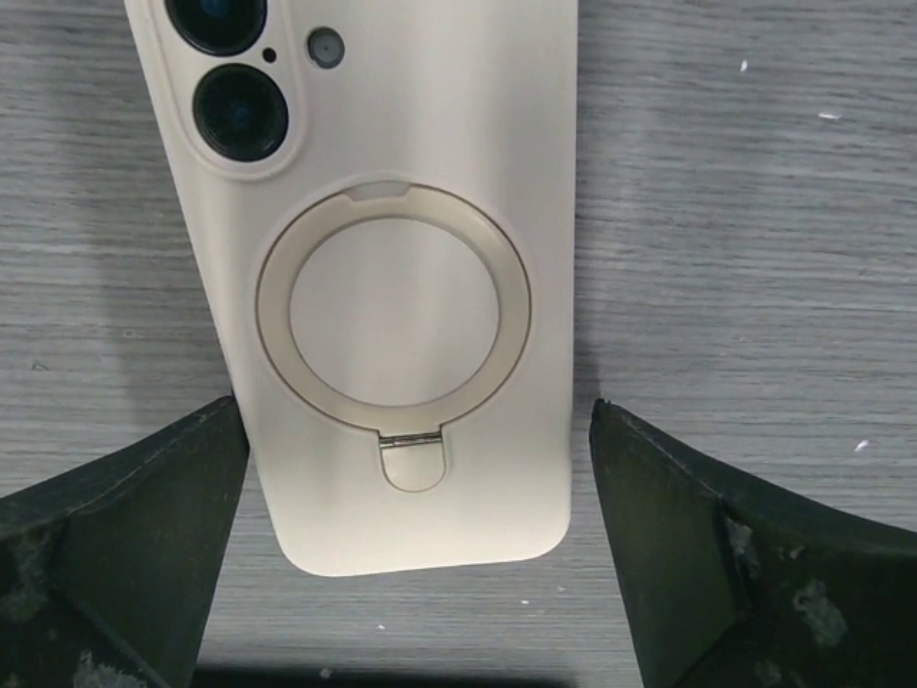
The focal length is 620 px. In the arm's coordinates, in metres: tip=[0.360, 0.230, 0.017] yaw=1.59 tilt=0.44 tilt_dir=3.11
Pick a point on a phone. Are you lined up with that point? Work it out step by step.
Phone: pixel (368, 118)
Where the gripper would land: (416, 416)
Gap right in the picture ≈ -0.009 m
Gap up in the picture ≈ 0.068 m
Picture right, in the arm's axes = (cos(yaw), sin(yaw)) = (cos(1.59), sin(1.59)) = (-0.019, 1.000)
Picture up, in the arm's axes = (-sin(yaw), cos(yaw)) = (-1.000, -0.019)
Move = gap right * picture right + gap up * picture up = -0.009 * (-0.019, 1.000) + 0.068 * (-1.000, -0.019) = (-0.068, -0.010) m
Target = tip + move = (0.360, 0.230) + (-0.068, -0.010) = (0.292, 0.220) m
Length of the move = sqrt((-0.068)^2 + (-0.010)^2) = 0.069 m
Lined up (within 0.02 m)? 0.069 >= 0.02, so no
